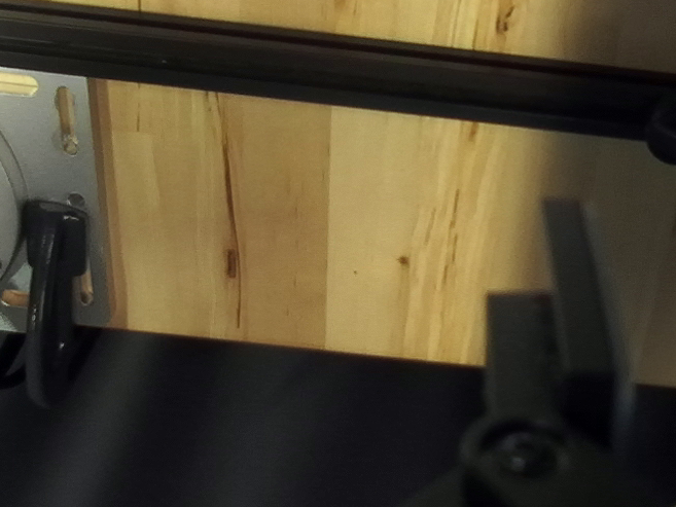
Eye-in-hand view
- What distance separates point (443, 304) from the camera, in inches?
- 18.7 inches
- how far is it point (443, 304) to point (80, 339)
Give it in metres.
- 0.170 metres
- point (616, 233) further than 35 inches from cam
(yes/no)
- no
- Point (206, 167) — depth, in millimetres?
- 451 millimetres
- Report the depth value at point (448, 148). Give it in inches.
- 16.9 inches
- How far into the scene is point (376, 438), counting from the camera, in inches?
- 25.8 inches
